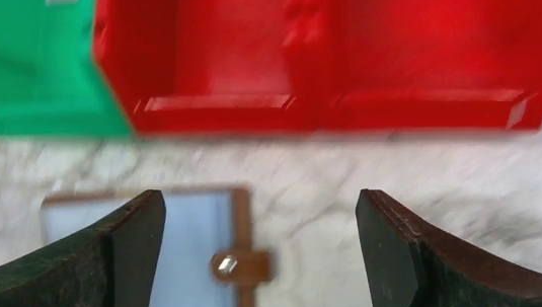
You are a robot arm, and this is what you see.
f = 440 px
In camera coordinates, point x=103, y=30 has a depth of 24.7 cm.
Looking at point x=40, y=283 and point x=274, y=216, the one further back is point x=274, y=216.
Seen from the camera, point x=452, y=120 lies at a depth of 23.4 cm.
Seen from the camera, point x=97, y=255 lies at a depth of 9.5 cm.
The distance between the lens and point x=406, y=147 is 27.5 cm.
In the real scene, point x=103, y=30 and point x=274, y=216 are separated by 15.4 cm, point to point.
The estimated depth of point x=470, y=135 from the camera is 26.4 cm.
